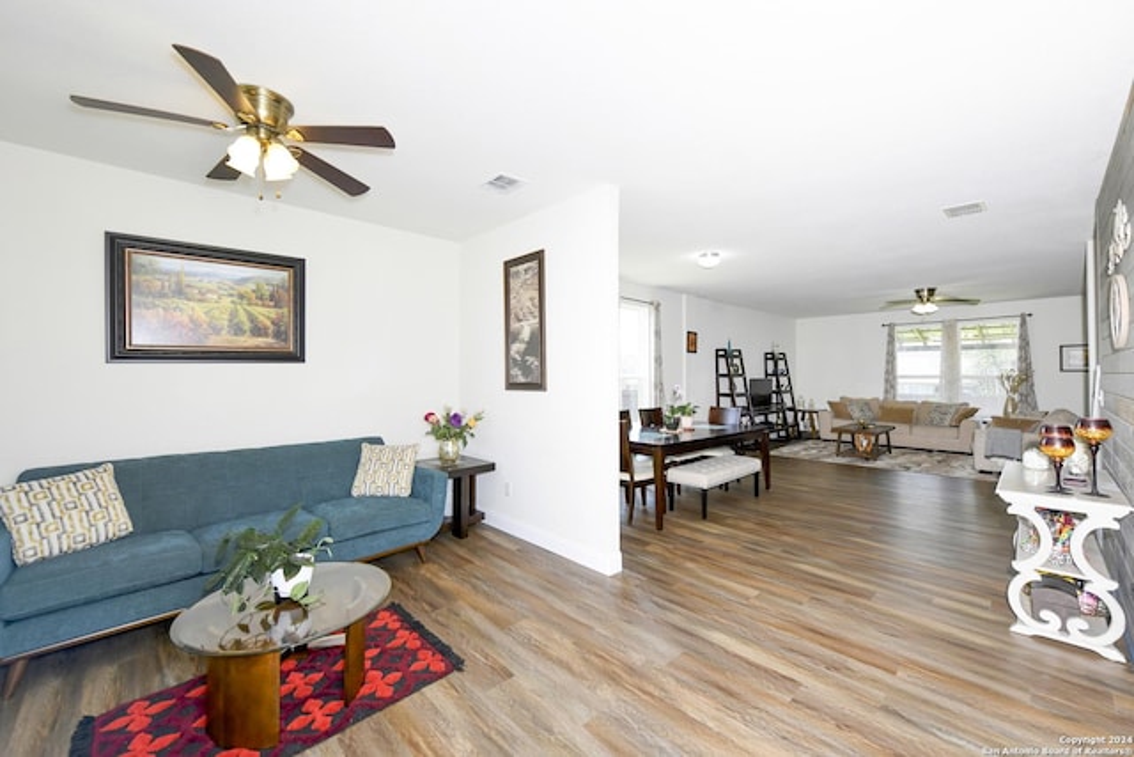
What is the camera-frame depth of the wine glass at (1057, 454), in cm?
238.1
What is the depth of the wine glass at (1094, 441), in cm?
234.4
